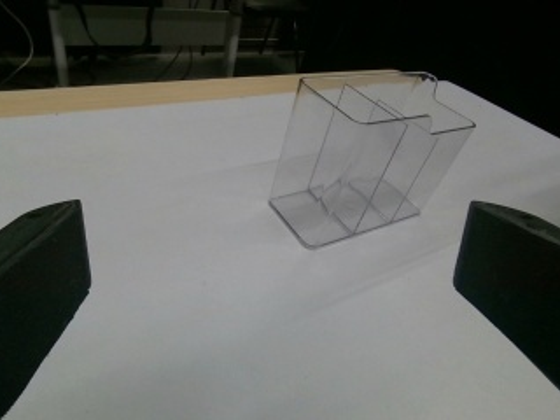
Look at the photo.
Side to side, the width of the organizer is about 13.1 cm.
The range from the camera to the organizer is 21.9 cm.
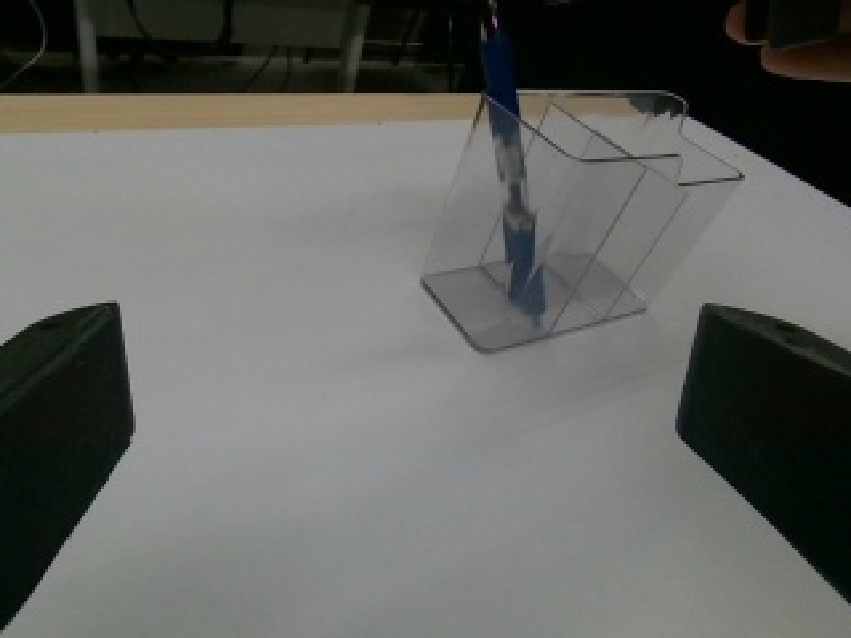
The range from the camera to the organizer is 23.0 cm.
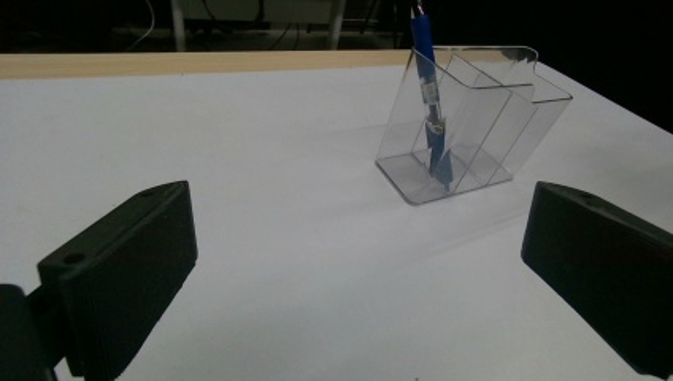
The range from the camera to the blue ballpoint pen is 23.5 cm.
